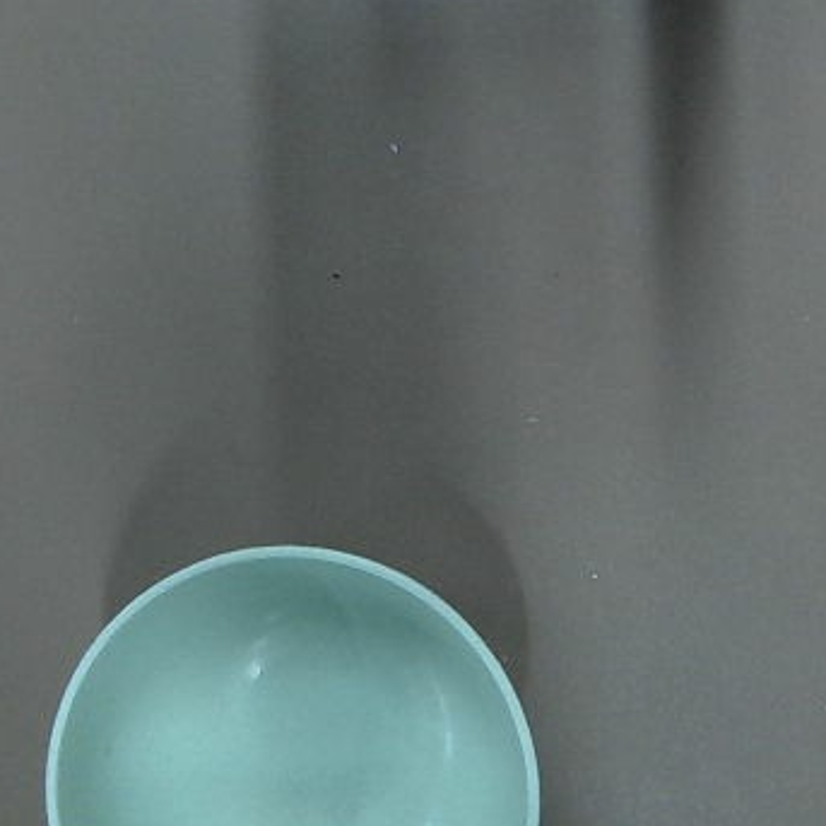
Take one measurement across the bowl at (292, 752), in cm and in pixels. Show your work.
Physical span ≈ 13.2 cm
Edges: (51, 745), (531, 745)
Apparent span = 531 - 51 = 480 px
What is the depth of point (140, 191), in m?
0.357
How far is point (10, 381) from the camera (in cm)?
36.1
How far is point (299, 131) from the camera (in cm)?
35.3
